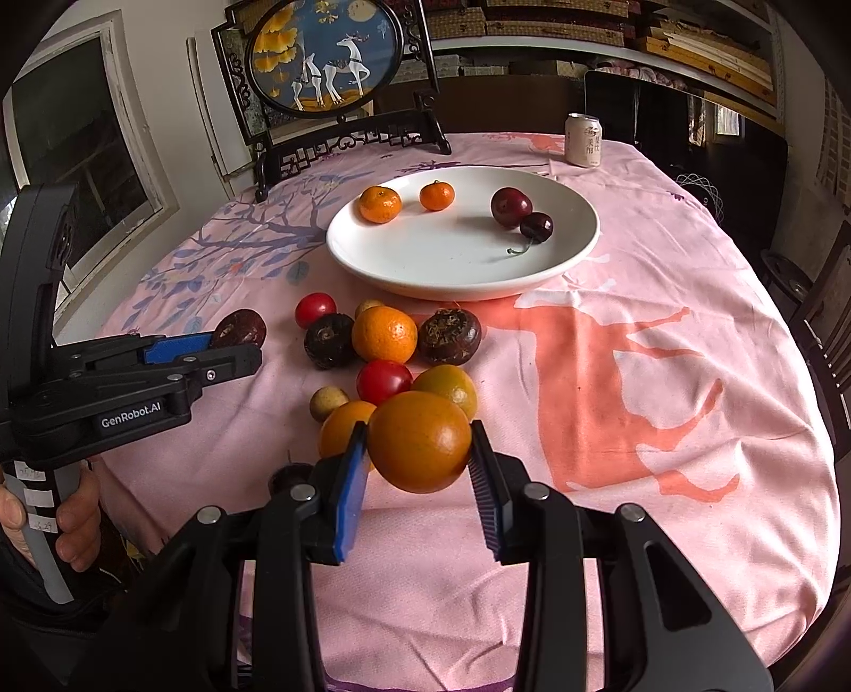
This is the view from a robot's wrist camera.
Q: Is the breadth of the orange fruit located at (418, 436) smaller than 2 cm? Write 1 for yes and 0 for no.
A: 0
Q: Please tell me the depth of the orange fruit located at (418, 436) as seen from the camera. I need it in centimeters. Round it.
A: 10
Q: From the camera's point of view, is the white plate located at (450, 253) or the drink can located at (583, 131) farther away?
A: drink can
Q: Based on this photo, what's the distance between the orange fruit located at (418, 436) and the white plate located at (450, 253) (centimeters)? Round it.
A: 21
